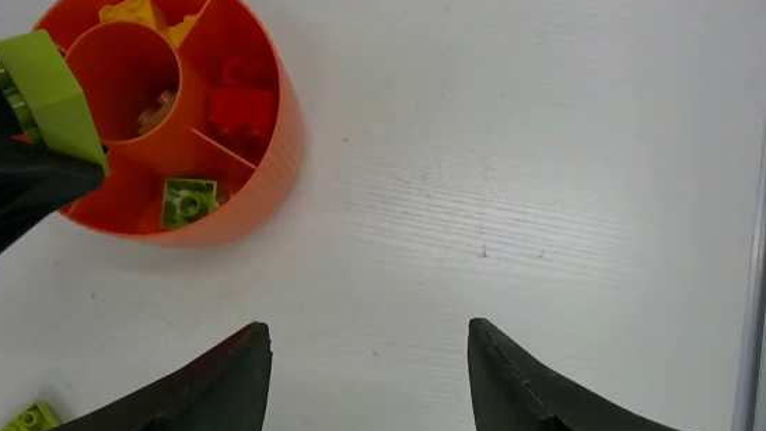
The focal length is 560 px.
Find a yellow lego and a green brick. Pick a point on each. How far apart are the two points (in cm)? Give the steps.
Yellow lego: at (137, 9), depth: about 30.7 cm
Green brick: at (31, 69), depth: about 19.9 cm
Offset across the image: about 7.2 cm
Depth offset = 30.7 - 19.9 = 10.8 cm
Total distance = sqrt(offset across the image^2 + depth offset^2) = sqrt(7.2^2 + 10.8^2) = 13.0 cm
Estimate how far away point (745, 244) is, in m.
0.37
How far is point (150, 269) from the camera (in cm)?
37.9
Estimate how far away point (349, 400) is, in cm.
36.9
